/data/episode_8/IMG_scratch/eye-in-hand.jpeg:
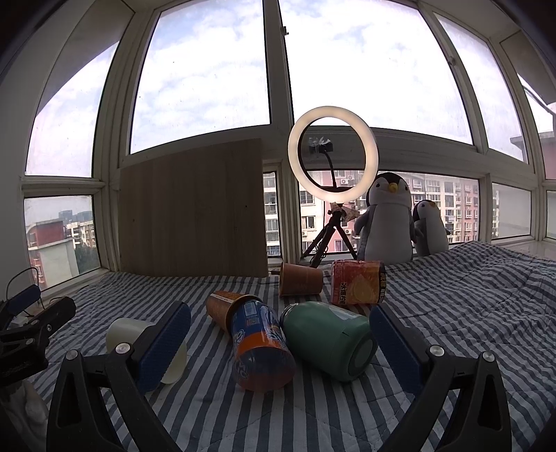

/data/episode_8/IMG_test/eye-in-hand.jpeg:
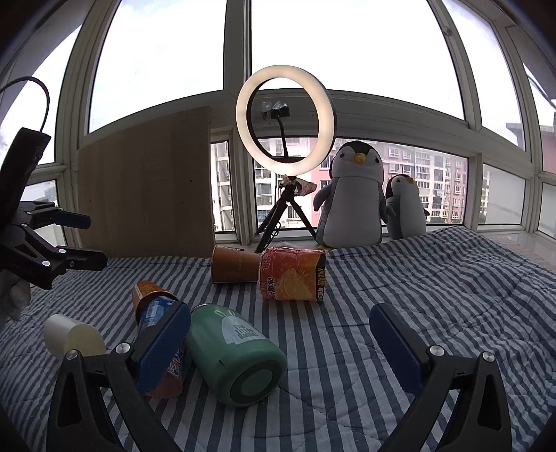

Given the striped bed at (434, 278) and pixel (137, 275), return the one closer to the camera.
The striped bed at (434, 278), I think.
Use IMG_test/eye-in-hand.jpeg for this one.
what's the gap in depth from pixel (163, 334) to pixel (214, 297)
27.3 centimetres behind.
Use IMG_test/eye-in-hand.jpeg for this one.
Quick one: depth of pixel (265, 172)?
Maybe 60.7 centimetres.
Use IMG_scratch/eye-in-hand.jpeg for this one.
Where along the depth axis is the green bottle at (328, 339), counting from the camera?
I'd estimate 19.6 centimetres.
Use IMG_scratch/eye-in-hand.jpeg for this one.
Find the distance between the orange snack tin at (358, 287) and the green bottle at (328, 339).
About 16.8 centimetres apart.
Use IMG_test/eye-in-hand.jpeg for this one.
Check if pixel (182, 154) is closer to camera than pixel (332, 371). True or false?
False
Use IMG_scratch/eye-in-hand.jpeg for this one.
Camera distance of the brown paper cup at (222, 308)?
Looks like 29.0 centimetres.
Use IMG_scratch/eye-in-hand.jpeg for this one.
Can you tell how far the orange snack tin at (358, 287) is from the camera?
Looks like 34.1 centimetres.
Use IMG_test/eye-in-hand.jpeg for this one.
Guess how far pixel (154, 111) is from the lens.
48.2 centimetres or so.
